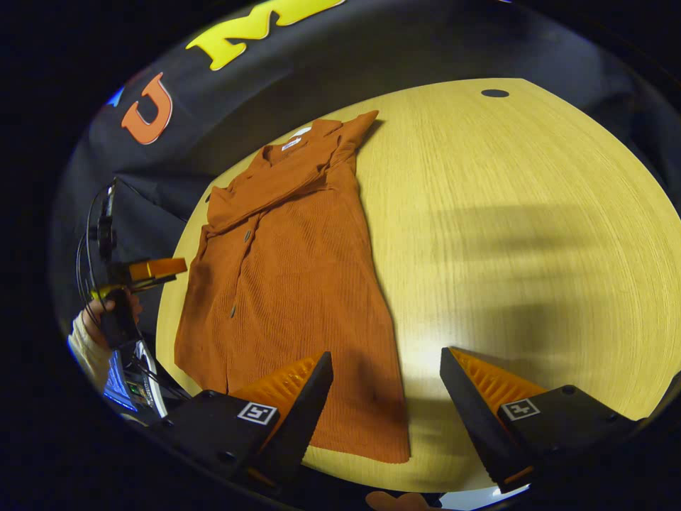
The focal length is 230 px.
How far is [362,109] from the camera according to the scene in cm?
40.5

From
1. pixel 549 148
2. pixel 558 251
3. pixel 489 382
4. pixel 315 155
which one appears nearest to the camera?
pixel 489 382

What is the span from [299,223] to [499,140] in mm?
272

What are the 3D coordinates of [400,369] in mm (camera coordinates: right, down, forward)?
(41, 97, 146)

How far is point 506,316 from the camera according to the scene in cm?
12.1

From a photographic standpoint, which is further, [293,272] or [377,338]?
[293,272]

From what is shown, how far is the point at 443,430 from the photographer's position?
0.104 meters

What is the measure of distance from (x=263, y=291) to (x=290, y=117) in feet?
1.732

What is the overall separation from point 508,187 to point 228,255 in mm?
387

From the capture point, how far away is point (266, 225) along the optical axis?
0.317 meters

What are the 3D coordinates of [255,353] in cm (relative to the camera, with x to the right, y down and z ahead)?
(-9.9, 11.8, 21.6)

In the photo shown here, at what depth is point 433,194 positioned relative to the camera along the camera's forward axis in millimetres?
204

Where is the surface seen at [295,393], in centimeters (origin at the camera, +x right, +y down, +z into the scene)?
(-2.5, 7.3, 8.9)

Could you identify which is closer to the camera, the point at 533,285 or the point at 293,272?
the point at 533,285

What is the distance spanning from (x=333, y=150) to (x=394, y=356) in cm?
31.3

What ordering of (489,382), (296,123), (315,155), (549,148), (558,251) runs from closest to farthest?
(489,382)
(558,251)
(549,148)
(315,155)
(296,123)

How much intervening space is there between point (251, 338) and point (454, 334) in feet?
0.681

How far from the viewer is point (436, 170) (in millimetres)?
216

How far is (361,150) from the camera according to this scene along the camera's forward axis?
0.310 m

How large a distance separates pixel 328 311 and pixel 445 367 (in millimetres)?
111

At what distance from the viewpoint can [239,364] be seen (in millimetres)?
223

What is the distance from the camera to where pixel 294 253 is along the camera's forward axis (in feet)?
0.823

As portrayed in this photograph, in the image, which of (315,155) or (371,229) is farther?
(315,155)
